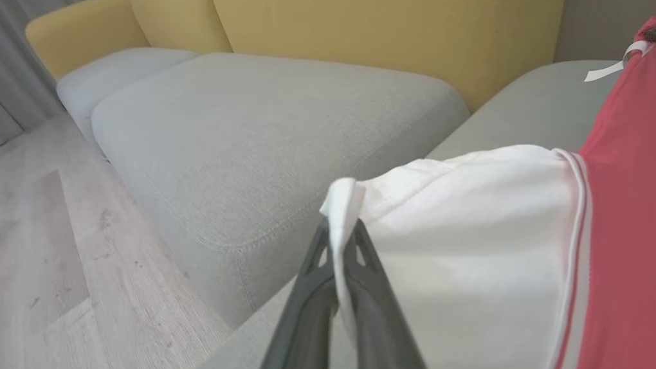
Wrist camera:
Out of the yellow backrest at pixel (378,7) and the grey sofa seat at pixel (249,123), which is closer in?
the grey sofa seat
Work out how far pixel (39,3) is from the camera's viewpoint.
7.8 ft
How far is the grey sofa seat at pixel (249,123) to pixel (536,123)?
1.5 ft
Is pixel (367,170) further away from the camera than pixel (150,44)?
no
